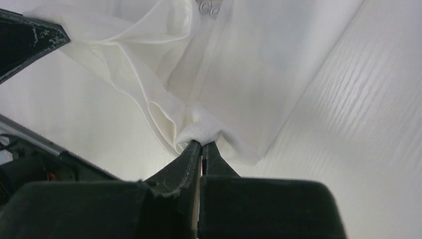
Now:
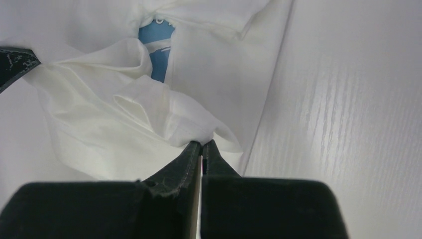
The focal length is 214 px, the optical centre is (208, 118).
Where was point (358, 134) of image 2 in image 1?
out of view
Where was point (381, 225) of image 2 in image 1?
out of view
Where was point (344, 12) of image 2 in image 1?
out of view
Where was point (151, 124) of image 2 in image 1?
moved
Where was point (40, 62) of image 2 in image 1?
moved
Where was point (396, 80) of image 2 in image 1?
out of view
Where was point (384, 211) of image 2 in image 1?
out of view
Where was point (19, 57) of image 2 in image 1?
moved
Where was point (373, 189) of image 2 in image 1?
out of view
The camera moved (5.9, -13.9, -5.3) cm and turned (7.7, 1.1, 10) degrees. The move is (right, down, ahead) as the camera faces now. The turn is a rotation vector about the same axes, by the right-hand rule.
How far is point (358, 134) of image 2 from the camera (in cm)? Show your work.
Same point in image 1: out of view, so can't triangulate
Estimated depth ~ 17.5 cm
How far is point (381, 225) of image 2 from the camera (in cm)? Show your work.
Same point in image 1: out of view, so can't triangulate
Estimated depth ~ 18.5 cm
